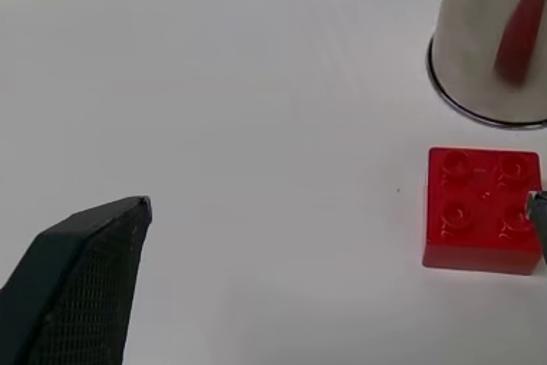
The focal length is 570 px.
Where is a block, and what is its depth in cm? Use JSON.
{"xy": [480, 227], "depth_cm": 15.7}
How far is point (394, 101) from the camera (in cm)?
21.2
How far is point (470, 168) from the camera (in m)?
0.165
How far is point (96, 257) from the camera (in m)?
0.075
